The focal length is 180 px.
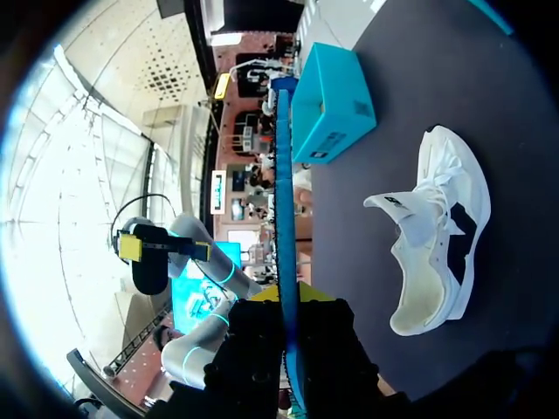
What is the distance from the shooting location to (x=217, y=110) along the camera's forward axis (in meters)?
5.886

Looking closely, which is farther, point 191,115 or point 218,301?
point 191,115

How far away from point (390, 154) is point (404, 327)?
0.336 m

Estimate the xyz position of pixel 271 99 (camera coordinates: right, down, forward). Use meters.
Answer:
(-0.392, -2.232, 3.034)

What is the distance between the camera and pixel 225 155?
6434mm

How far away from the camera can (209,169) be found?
6.345 meters

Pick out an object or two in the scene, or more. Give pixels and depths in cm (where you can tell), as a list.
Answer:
- insole (284, 210)
- shoe (437, 236): 14.7 cm

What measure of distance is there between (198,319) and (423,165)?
5.559 feet

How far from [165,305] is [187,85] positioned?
285.02 inches

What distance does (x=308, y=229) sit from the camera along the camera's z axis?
10.183 feet

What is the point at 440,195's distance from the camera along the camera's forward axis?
0.154 meters

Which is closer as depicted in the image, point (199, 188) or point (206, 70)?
point (206, 70)

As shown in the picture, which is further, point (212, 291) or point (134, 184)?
point (134, 184)

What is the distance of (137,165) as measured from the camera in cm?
403.3

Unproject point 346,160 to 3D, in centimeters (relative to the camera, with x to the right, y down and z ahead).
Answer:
(17.7, -17.6, 55.9)

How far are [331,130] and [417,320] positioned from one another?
0.441 meters

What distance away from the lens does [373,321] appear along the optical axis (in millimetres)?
391

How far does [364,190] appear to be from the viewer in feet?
1.524
